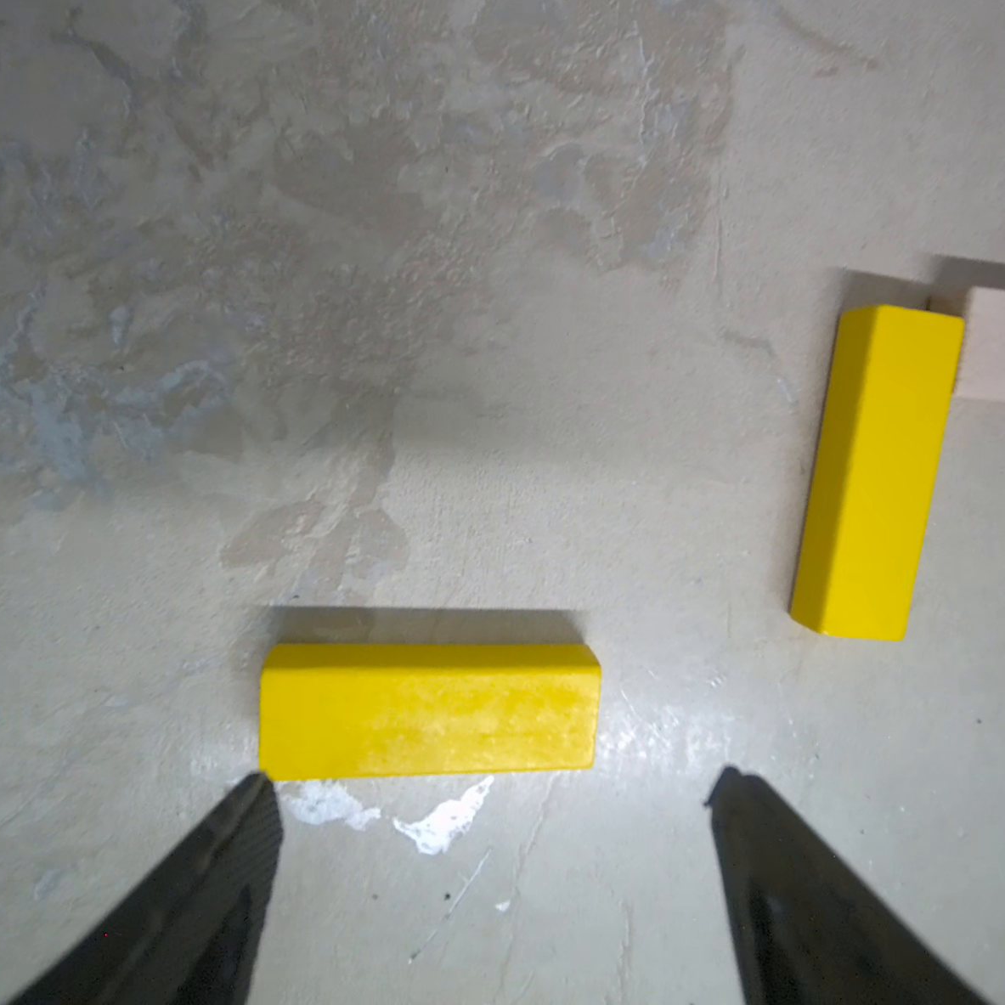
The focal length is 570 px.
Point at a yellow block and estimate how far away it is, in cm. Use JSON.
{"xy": [895, 355], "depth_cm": 16.2}
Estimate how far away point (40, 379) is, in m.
0.141
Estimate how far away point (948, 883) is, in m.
0.212
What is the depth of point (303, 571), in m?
0.158
